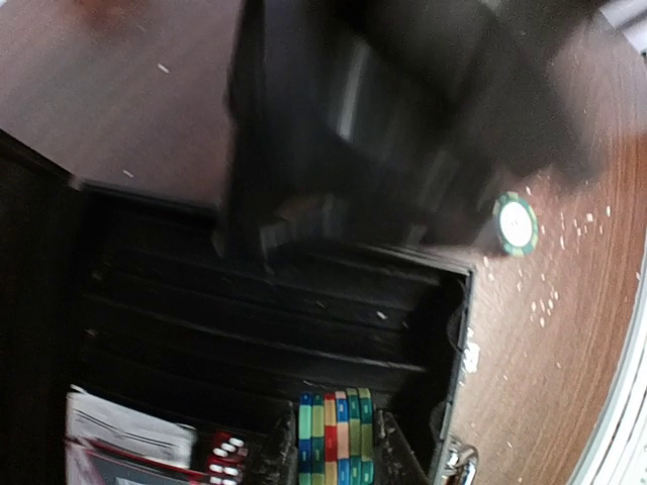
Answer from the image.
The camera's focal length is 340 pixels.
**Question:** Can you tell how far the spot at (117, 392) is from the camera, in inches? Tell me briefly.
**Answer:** The spot at (117, 392) appears at a camera distance of 5.2 inches.

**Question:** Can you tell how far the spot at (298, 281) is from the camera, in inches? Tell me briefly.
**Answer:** The spot at (298, 281) appears at a camera distance of 6.7 inches.

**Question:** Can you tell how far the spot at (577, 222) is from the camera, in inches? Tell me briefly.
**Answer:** The spot at (577, 222) appears at a camera distance of 8.6 inches.

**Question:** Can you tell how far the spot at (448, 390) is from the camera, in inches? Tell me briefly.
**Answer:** The spot at (448, 390) appears at a camera distance of 5.5 inches.

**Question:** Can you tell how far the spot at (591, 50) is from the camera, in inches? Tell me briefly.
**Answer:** The spot at (591, 50) appears at a camera distance of 11.1 inches.

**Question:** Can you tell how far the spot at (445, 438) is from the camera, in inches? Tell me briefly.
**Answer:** The spot at (445, 438) appears at a camera distance of 5.3 inches.

